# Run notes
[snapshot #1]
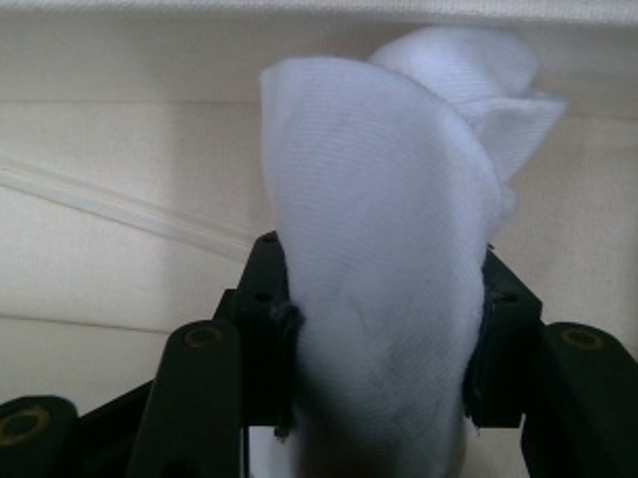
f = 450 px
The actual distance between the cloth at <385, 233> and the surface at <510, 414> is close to 4 centimeters.
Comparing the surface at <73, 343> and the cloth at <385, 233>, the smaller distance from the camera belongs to the cloth at <385, 233>.
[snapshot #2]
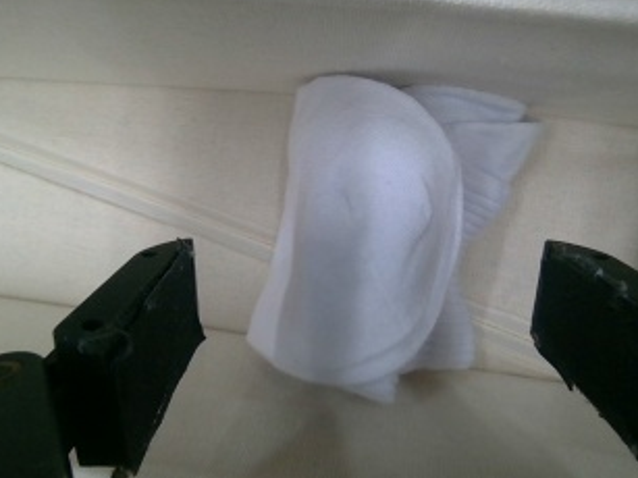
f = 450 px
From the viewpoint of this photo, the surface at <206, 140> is 18 centimeters away.
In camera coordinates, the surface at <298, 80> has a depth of 14 centimeters.
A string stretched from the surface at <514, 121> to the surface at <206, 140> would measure 11 centimeters.
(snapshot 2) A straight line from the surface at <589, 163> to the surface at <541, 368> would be 8 centimeters long.
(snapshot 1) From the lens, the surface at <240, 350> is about 7 centimeters away.
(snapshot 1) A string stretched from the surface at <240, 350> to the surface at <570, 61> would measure 8 centimeters.
